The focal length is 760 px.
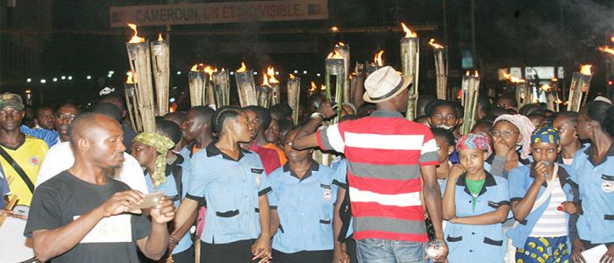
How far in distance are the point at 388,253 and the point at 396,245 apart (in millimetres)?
89

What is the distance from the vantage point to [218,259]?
6.12 m

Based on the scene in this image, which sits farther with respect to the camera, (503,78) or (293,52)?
(503,78)

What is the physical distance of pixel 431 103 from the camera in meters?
9.08

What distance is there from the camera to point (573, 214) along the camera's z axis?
6.29 m

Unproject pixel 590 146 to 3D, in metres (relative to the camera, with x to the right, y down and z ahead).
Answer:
(2.44, 0.13, 6.52)

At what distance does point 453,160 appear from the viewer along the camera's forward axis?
739 centimetres

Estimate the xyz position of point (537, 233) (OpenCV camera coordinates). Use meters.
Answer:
(1.89, 0.84, 6.23)

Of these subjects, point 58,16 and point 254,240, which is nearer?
point 254,240

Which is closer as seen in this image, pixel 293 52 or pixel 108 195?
pixel 108 195

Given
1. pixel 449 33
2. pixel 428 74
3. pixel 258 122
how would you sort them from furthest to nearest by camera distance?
pixel 449 33
pixel 428 74
pixel 258 122

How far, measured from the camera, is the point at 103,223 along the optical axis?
3896 millimetres

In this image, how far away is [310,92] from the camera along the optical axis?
2241 cm

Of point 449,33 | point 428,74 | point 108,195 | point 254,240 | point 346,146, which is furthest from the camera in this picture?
point 449,33

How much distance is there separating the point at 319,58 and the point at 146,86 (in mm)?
24859

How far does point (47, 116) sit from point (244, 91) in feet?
10.5

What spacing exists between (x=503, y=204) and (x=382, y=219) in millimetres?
1426

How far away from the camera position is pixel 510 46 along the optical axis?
4334cm

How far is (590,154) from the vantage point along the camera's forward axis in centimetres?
639

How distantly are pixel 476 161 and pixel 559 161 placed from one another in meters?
1.49

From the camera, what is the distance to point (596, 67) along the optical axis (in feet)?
126

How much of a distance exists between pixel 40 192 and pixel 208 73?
7023 mm

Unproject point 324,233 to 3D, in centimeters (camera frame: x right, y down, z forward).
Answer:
(15, 87, 647)
